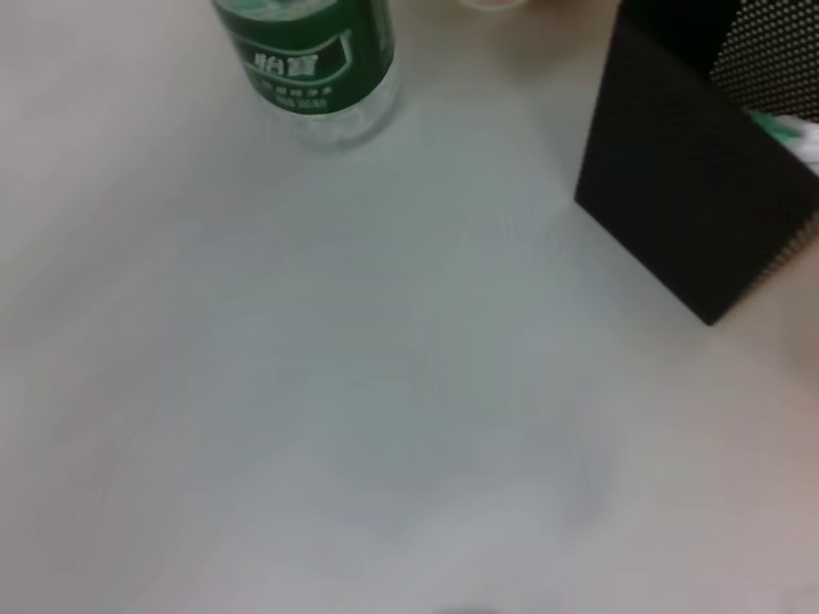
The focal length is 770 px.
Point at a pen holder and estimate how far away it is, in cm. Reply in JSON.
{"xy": [705, 166], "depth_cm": 21.7}
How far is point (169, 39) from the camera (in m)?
0.348
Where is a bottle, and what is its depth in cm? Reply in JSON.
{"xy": [307, 56], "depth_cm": 26.3}
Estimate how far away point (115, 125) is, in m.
0.336
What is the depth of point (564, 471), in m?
0.273
